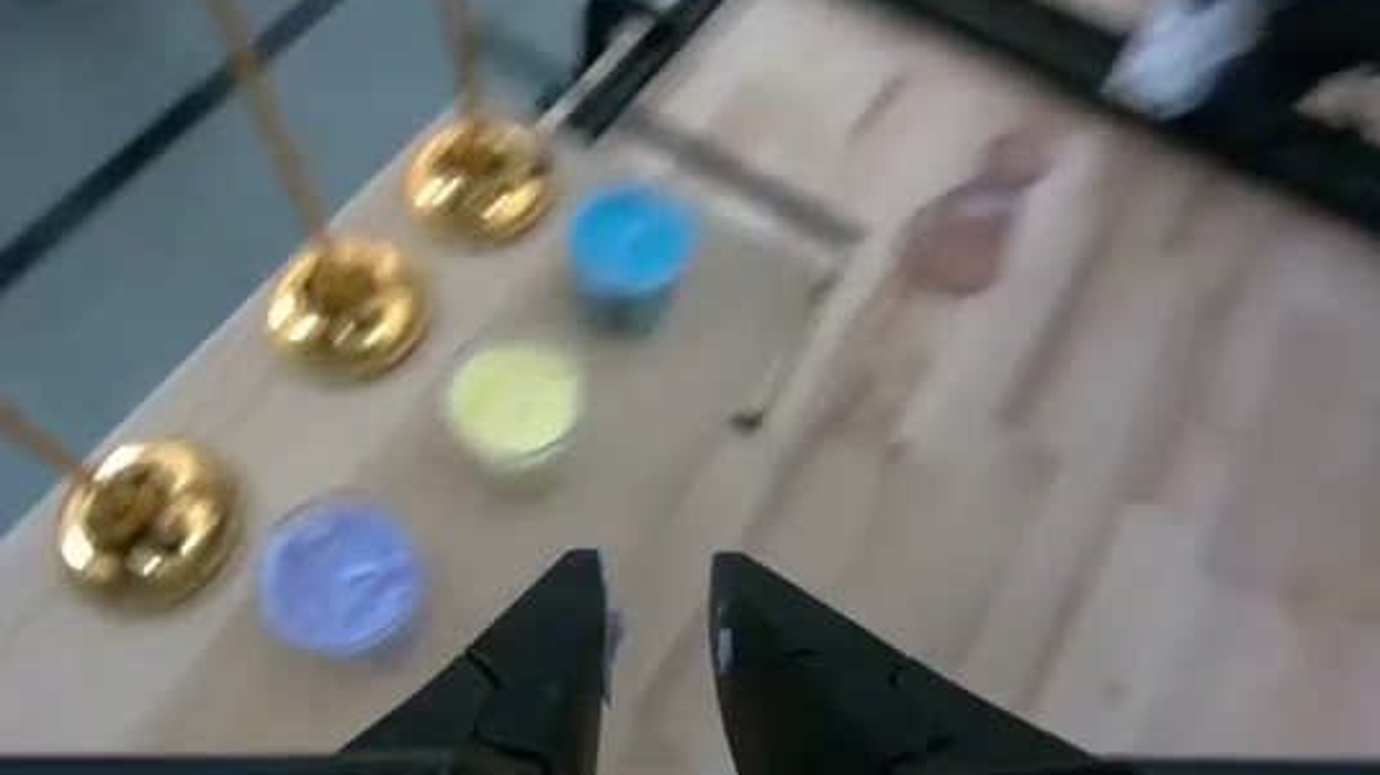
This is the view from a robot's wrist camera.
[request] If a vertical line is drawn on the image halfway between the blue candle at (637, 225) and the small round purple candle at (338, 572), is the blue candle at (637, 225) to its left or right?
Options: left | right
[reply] right
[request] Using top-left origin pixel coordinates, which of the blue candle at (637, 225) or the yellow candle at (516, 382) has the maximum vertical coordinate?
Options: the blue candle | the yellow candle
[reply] the yellow candle
